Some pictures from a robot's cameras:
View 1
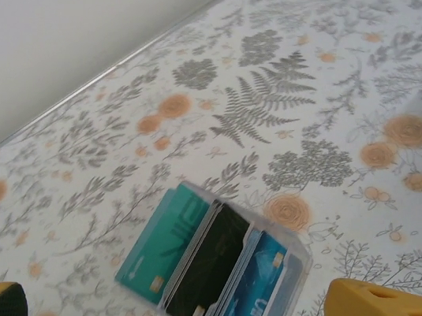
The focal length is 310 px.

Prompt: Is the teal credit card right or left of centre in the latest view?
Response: Left.

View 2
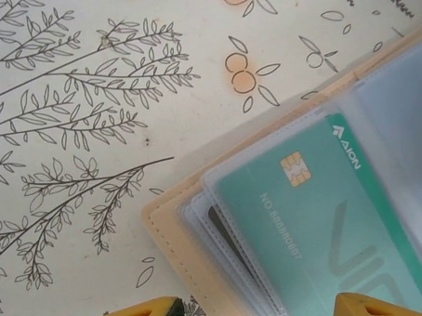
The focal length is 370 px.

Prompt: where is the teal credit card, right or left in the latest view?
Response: Right.

